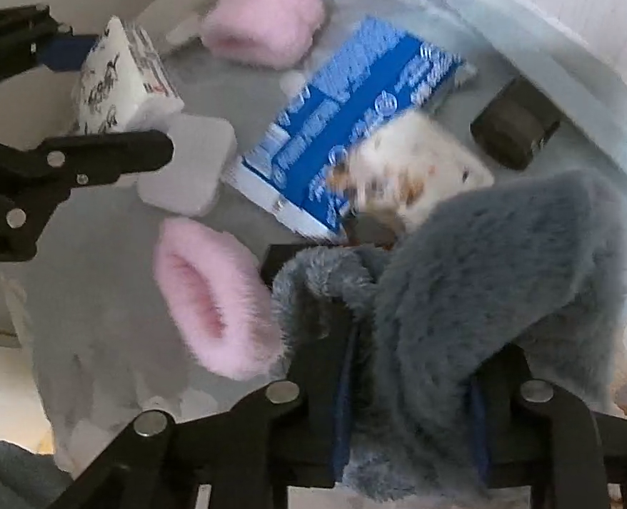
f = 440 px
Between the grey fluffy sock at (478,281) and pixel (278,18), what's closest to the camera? grey fluffy sock at (478,281)
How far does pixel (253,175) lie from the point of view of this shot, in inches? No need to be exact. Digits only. 10
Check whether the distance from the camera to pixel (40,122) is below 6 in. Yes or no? No
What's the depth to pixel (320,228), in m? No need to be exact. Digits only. 0.24
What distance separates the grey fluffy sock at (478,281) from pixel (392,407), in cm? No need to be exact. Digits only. 3
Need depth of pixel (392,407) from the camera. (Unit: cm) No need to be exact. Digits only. 9
